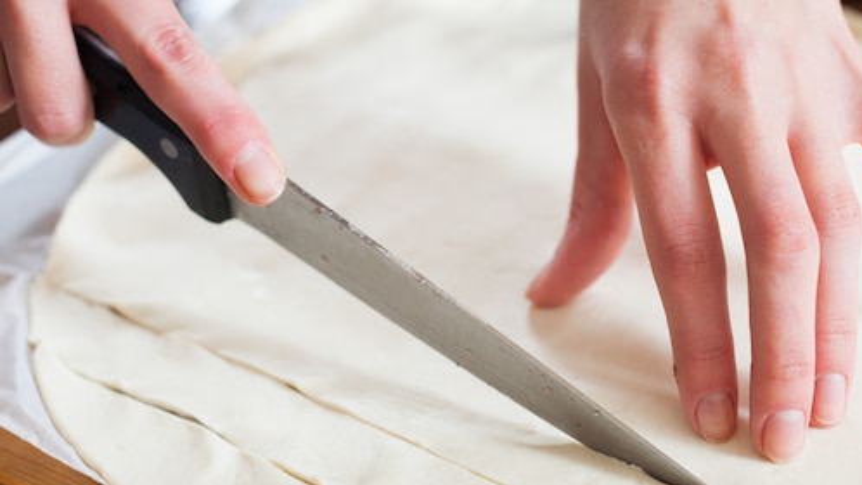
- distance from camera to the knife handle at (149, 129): 509 millimeters
